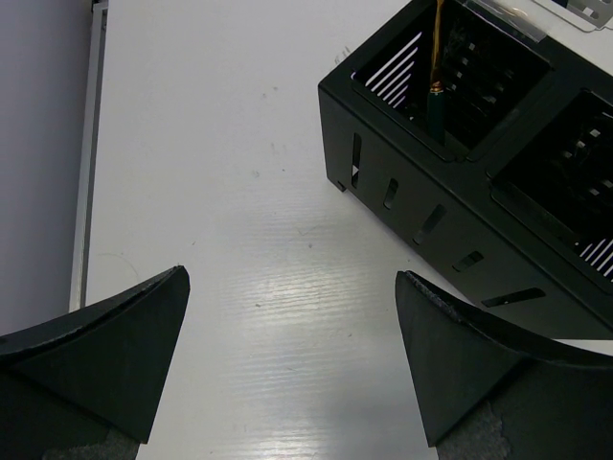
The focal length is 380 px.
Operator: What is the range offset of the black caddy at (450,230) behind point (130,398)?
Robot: 10.8 cm
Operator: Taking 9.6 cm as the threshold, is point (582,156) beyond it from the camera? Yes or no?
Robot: yes
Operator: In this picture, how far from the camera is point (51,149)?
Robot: 36.0 cm
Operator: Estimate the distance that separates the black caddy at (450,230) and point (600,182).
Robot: 10.4 cm
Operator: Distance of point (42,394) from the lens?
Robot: 6.9 cm
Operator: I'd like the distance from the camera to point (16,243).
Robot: 31.2 cm
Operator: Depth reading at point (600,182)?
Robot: 22.7 cm
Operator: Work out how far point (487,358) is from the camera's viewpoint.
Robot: 7.5 cm
